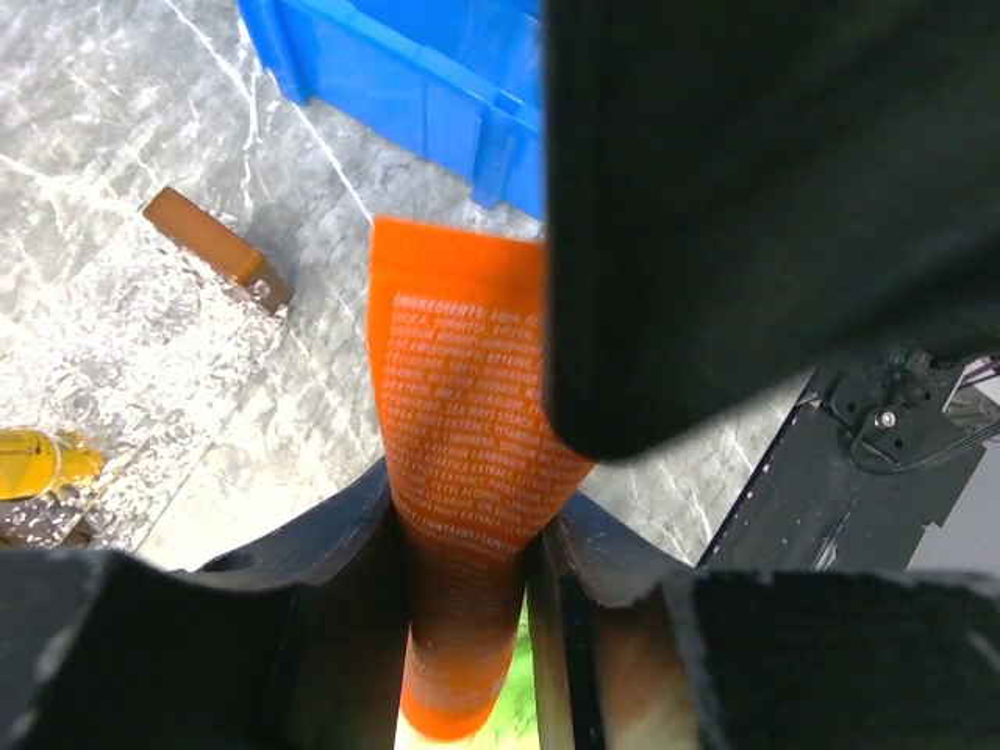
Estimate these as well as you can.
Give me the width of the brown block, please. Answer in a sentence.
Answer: My estimate is 1.8 cm.
